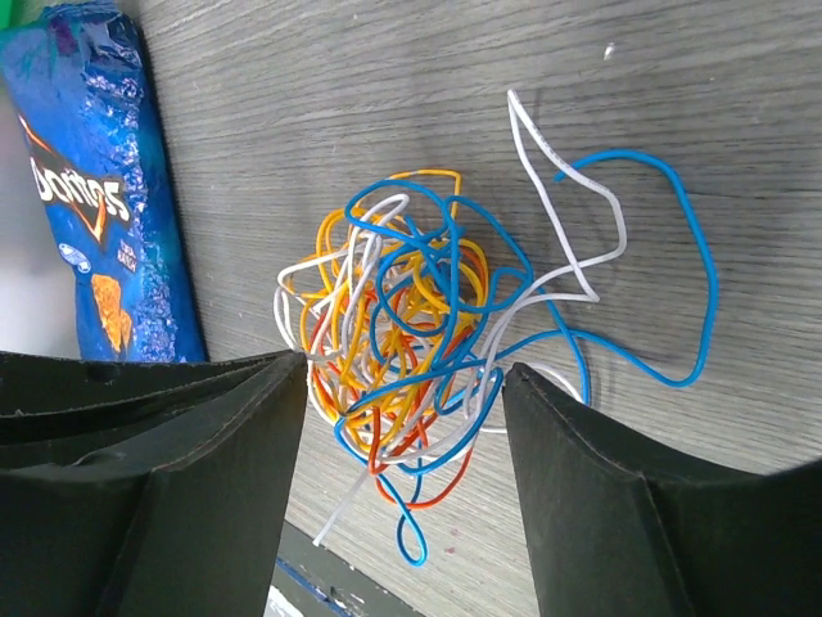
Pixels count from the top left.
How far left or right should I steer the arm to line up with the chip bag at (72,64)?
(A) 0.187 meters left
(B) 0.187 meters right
A
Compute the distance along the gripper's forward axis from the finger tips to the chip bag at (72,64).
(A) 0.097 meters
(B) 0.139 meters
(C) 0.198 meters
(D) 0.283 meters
C
